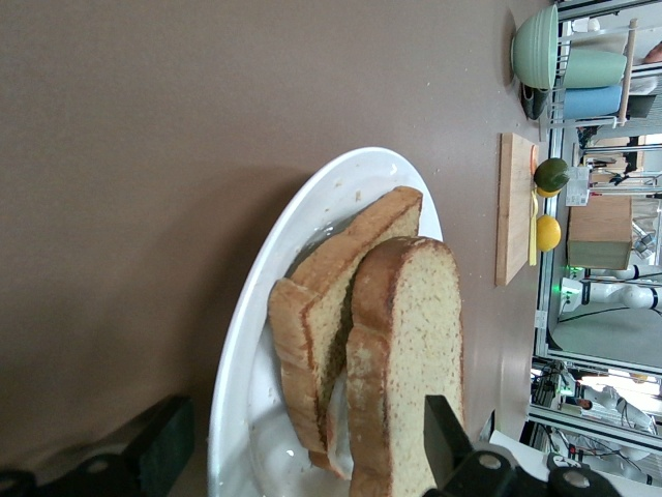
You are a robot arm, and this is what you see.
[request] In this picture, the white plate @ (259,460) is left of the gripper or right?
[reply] Left
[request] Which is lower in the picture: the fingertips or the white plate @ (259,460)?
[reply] The white plate @ (259,460)
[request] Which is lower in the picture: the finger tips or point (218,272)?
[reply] The finger tips
